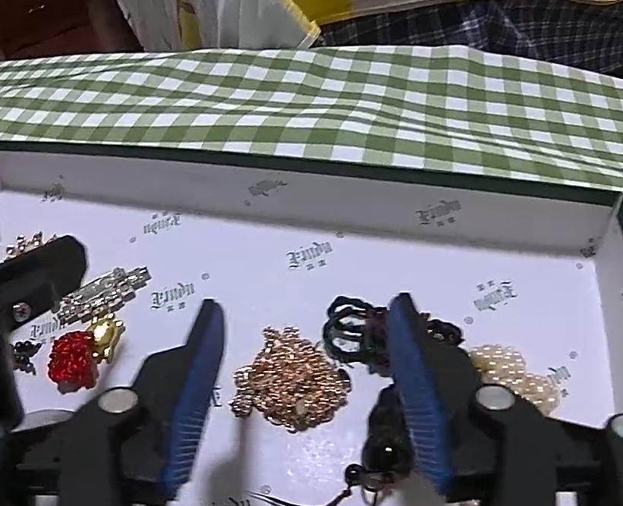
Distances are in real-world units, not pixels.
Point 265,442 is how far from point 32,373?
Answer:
101 mm
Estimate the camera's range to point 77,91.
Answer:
307 mm
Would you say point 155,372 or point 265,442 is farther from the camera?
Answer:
Point 265,442
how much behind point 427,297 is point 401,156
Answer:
38 mm
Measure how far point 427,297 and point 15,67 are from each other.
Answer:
499 mm
